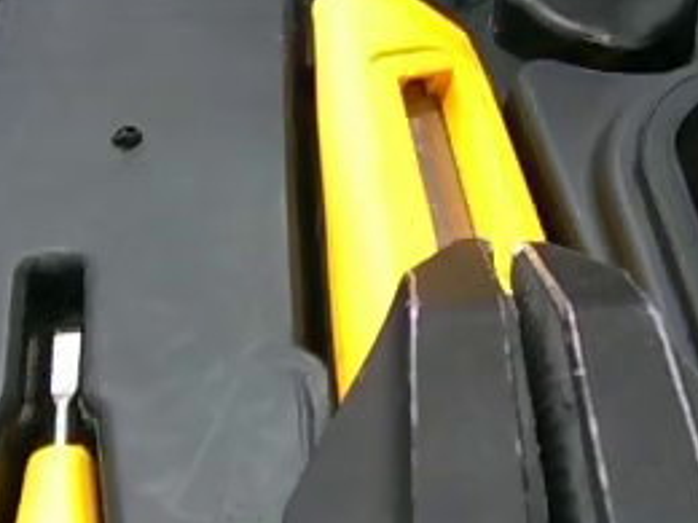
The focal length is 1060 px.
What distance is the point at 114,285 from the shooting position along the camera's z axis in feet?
0.397

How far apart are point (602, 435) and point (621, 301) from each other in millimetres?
16

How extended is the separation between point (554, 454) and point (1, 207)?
8.4 cm

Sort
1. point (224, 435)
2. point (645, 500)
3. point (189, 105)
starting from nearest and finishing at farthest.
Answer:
point (645, 500)
point (224, 435)
point (189, 105)

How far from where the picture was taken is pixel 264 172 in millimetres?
131

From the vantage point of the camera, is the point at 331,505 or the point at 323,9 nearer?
the point at 331,505

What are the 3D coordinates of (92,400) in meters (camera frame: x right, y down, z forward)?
(-0.026, 0.015, 0.112)

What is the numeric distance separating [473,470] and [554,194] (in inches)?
2.72

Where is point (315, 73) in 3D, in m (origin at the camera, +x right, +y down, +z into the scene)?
(-0.004, -0.024, 0.141)

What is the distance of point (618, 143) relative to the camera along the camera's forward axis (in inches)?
4.93

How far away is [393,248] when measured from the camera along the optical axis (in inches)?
4.49

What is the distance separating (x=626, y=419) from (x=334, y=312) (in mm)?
56

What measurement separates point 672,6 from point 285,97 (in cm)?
6.1

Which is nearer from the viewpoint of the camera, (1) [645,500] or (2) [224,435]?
(1) [645,500]

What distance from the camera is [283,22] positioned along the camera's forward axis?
0.148 meters

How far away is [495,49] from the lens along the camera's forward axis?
0.544 feet

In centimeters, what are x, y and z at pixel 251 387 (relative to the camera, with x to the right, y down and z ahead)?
(-1.0, 1.3, 11.2)

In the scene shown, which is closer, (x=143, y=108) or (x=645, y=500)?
(x=645, y=500)

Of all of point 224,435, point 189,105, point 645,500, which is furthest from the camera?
point 189,105

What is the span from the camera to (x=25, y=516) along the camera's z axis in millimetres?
107

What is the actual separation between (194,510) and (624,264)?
5.4 cm

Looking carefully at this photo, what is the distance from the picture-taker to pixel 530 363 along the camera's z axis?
7.8 cm

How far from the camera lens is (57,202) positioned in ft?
0.423
